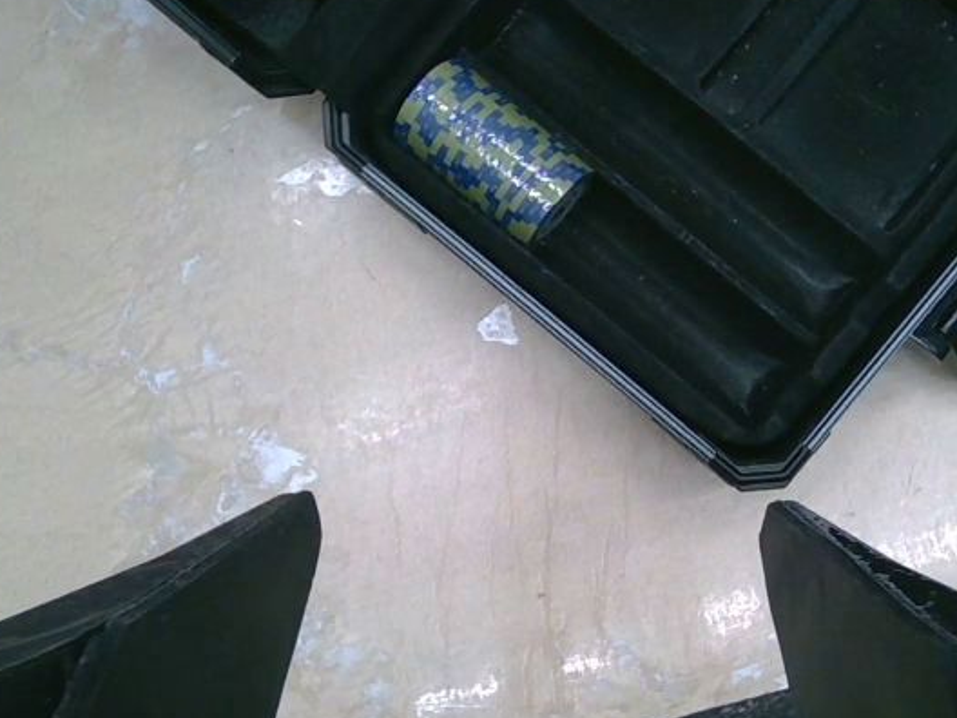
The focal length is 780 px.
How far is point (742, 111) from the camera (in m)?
0.310
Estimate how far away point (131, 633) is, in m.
0.085
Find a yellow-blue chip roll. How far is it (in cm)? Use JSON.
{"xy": [506, 162], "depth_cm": 28.0}
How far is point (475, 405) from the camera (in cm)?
32.9
